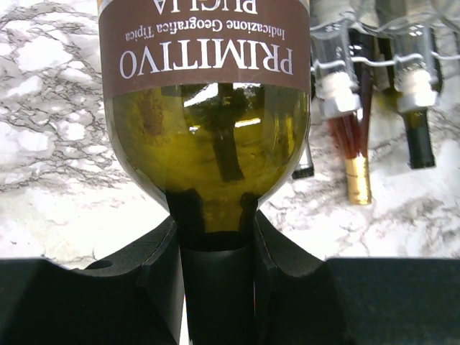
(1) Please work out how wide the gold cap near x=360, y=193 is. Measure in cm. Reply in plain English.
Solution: That'd be about 2.7 centimeters.
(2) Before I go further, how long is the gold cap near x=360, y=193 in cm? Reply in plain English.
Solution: Around 6.3 centimeters, longest side.
